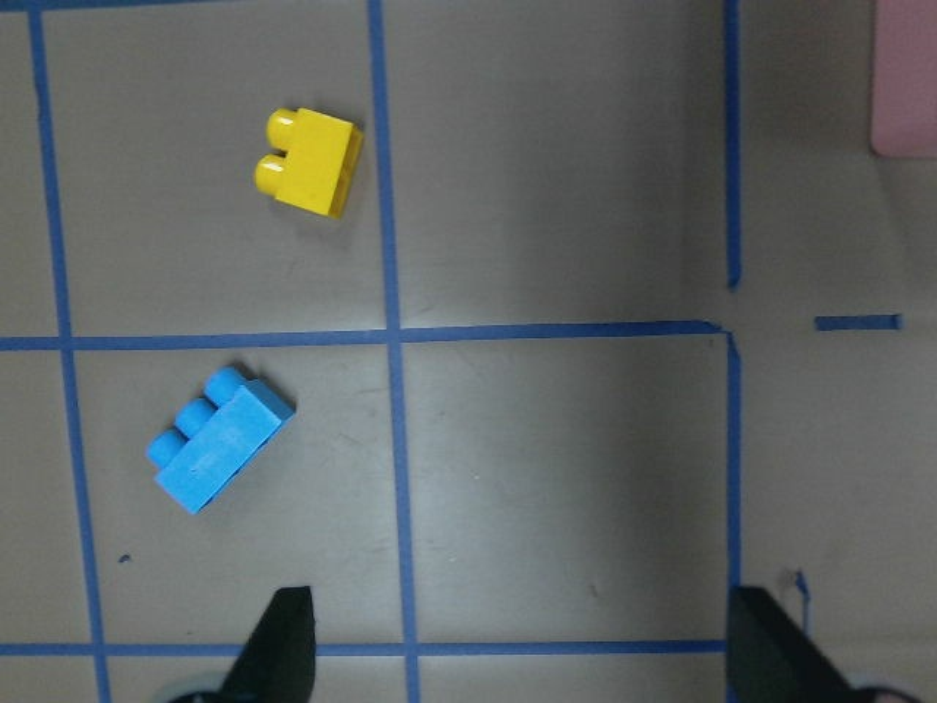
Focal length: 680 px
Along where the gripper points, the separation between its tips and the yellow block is 30 cm.
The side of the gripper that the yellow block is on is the left.
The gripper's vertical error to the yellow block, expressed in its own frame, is 16 cm up.
